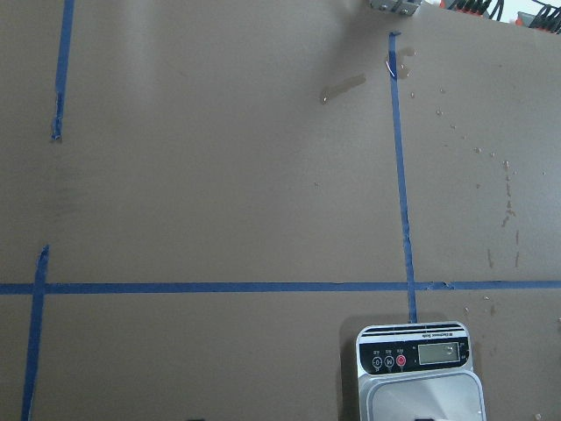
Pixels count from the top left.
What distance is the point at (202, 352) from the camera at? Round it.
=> I'd estimate 0.41 metres.
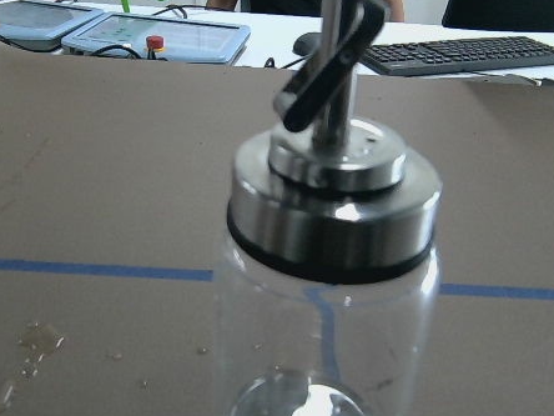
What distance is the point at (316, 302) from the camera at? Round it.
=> I'd estimate 0.13 metres.
